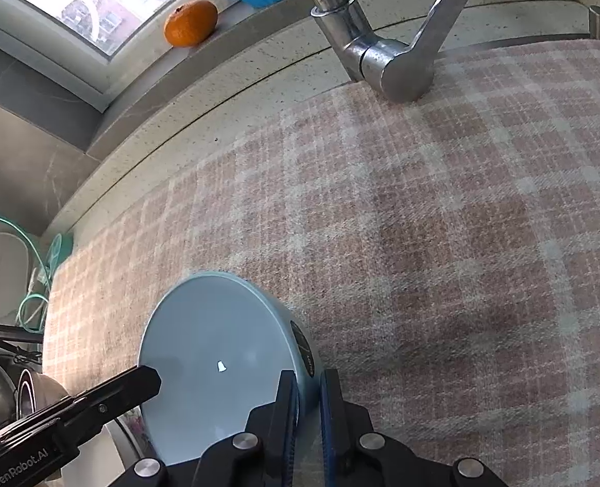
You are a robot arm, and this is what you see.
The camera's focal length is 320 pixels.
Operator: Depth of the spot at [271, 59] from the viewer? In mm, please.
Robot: About 357 mm.
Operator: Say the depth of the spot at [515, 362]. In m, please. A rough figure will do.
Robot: Looks like 0.12 m.
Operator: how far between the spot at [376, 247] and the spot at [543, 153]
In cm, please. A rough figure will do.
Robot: It comes to 12 cm.
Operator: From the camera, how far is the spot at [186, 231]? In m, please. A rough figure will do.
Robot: Roughly 0.27 m from the viewpoint.
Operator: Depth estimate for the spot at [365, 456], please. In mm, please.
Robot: 65 mm.
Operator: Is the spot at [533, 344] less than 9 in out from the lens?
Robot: yes
